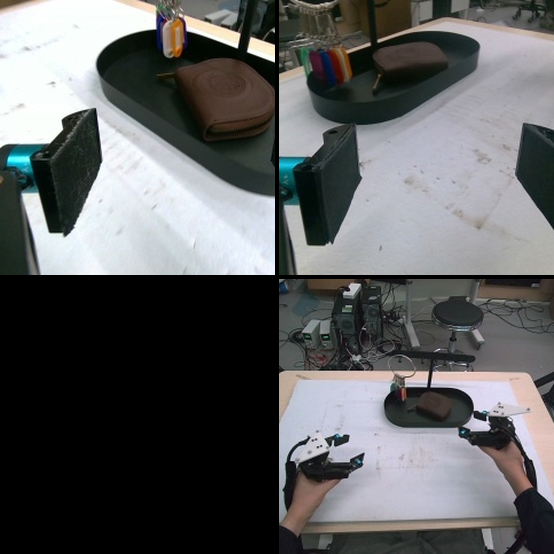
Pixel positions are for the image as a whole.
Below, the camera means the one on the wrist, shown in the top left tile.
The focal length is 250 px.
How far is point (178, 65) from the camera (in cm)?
34.1
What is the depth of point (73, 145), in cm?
8.5
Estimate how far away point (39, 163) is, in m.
0.07
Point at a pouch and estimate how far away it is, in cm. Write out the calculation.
Location: (227, 98)
Edge pixels: (190, 109), (271, 86)
Size in the image = sqrt((271 - 190)^2 + (109 - 86)^2) = 84 px
Real size ≈ 8.7 cm
Depth = focal length * real size / size in the image = 250 * 8.7 / 84 = 25.9 cm
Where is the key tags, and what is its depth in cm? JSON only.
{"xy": [170, 36], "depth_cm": 31.5}
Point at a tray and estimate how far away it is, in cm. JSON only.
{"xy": [243, 166], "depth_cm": 18.9}
